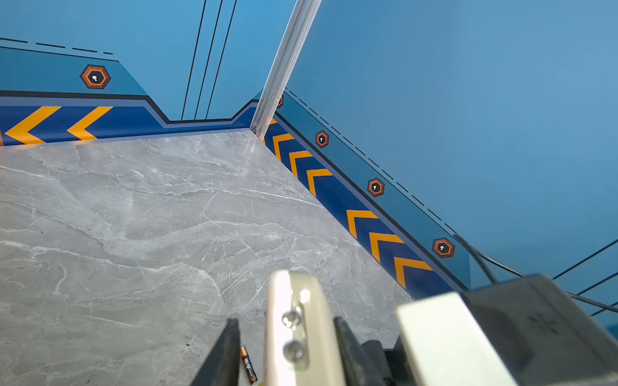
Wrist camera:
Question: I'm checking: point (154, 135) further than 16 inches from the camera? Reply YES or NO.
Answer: YES.

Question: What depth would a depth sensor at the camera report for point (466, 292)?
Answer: Around 3.3 inches.

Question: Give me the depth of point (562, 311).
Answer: Around 2.9 inches.

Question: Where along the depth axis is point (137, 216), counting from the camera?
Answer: Around 16.3 inches.

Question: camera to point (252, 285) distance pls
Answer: Around 17.2 inches.

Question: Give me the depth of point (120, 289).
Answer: Around 13.1 inches.

